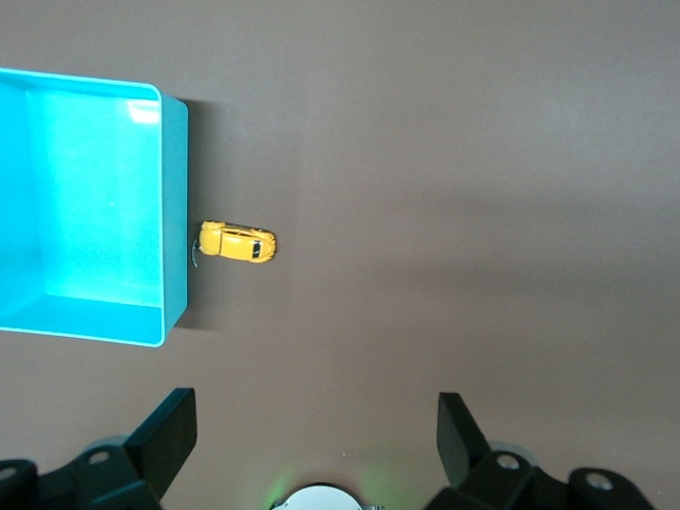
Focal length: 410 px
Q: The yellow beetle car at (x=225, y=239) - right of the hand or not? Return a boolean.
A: False
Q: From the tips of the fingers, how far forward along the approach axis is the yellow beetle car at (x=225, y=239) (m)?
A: Roughly 0.409 meters
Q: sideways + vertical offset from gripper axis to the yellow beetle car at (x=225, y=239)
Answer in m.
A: Left 0.152 meters, then up 0.054 meters
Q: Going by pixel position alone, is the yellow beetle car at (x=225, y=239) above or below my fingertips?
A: Above
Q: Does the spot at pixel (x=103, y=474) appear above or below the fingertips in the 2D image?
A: Below
